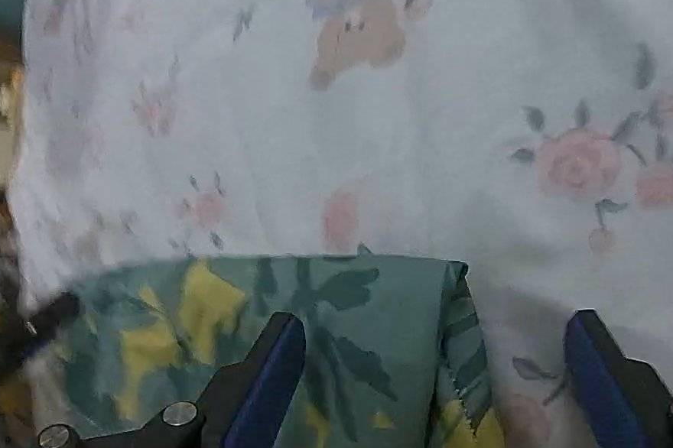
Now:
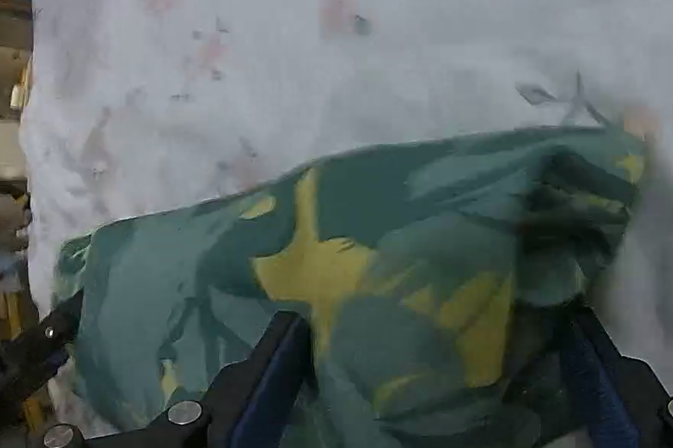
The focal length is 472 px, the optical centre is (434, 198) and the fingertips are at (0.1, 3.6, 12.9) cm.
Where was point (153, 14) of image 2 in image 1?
[146, 131]
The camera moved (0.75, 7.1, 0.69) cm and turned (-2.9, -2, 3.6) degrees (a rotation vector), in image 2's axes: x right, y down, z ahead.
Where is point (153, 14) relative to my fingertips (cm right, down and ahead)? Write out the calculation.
Same point in image 1: (146, 131)
Lens distortion: too large to triangulate
Depth by eye ≈ 23.2 cm
Right of the camera ≈ -17.0 cm
Down from the camera ≈ -11.1 cm
Offset = (right, down, depth) - fingertips = (-17.0, -11.1, 23.2) - (0.1, 3.6, 12.9) = (-17.1, -14.7, 10.3) cm
Between the fingers? no
